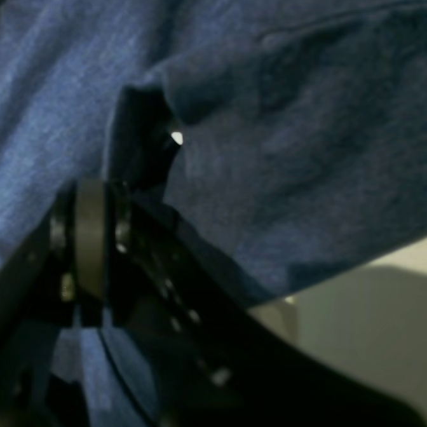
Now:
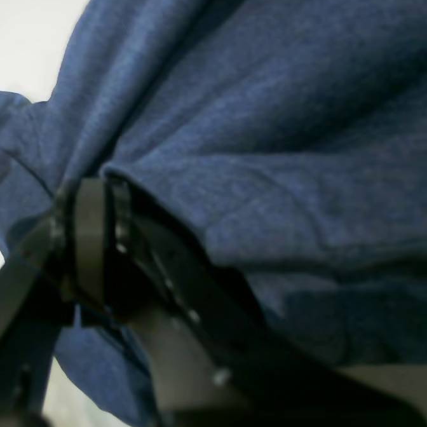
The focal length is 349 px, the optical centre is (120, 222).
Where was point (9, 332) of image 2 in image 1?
on the gripper
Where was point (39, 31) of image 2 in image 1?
out of view
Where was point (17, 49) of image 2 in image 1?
out of view
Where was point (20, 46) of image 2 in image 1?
out of view
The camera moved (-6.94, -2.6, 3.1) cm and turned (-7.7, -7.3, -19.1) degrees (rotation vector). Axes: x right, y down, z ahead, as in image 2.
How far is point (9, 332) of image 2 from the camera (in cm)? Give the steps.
Same point in image 1: it moves with the camera, so can't triangulate
Depth ~ 6.2 cm
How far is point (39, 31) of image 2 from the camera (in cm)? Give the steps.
Same point in image 1: out of view, so can't triangulate
Depth ~ 23.1 cm
